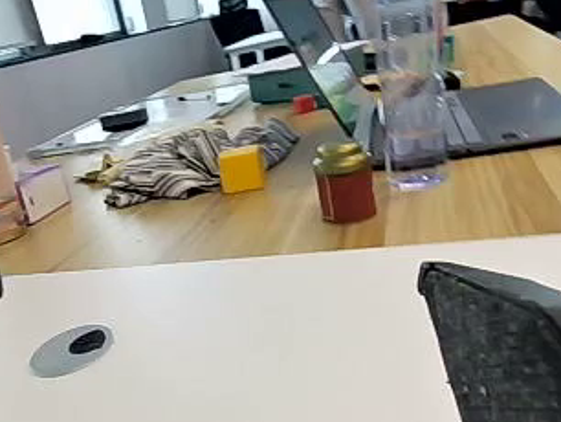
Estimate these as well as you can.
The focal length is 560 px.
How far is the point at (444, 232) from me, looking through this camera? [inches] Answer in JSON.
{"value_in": 18.0}

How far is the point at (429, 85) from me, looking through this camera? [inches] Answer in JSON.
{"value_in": 21.3}

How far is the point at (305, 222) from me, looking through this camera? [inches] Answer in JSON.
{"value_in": 21.2}

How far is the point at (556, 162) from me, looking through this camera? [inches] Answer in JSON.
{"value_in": 21.9}

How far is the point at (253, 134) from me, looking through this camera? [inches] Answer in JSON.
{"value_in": 31.9}

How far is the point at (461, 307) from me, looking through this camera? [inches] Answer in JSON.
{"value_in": 3.5}

